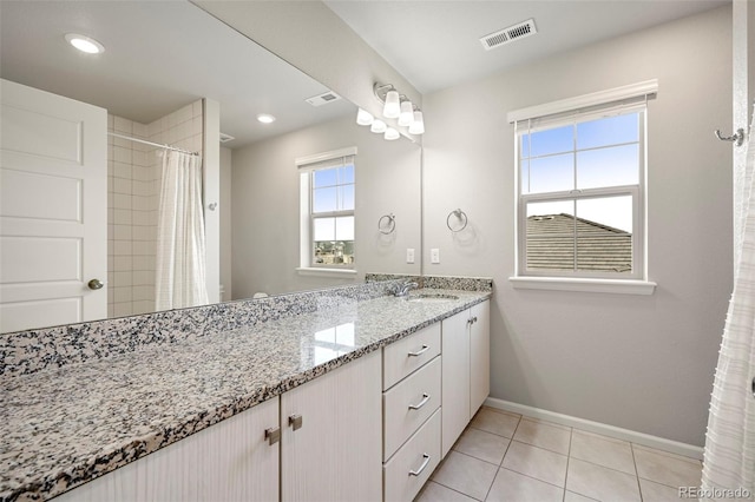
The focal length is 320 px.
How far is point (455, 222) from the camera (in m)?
2.54
